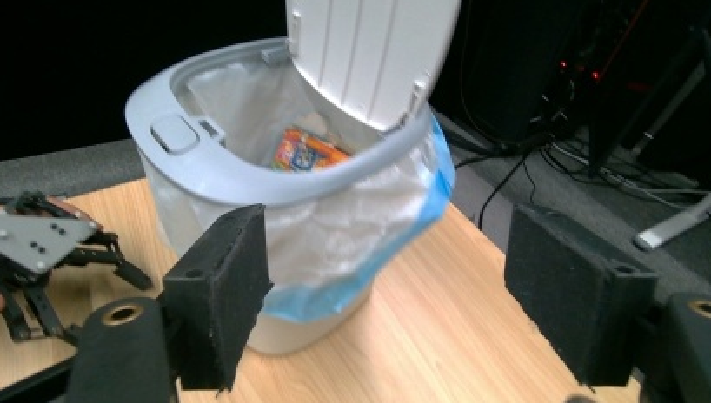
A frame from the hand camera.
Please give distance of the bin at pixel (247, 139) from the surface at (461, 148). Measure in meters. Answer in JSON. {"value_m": 1.59}
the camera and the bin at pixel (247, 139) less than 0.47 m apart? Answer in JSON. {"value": true}
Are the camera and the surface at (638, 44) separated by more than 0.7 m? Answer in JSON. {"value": true}
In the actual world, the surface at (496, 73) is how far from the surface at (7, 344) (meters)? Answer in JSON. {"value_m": 1.76}
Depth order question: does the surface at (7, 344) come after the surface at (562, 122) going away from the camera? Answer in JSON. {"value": false}
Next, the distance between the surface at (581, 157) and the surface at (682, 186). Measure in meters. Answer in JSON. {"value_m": 0.46}
